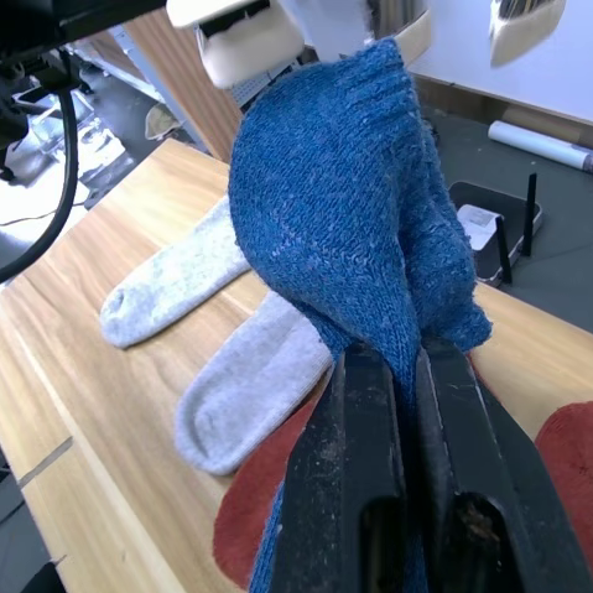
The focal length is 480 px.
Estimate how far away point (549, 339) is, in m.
0.27
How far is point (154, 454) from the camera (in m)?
0.31
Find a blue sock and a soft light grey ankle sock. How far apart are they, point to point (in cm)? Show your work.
Blue sock: at (347, 225), depth: about 9.8 cm
Soft light grey ankle sock: at (268, 365), depth: about 31.2 cm
Gap in the image plane: about 8.1 cm
Depth gap = 31.2 - 9.8 = 21.4 cm
Straight-line distance = sqrt(gap in the image plane^2 + depth gap^2) = sqrt(8.1^2 + 21.4^2) = 22.9 cm
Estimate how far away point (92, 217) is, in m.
0.51
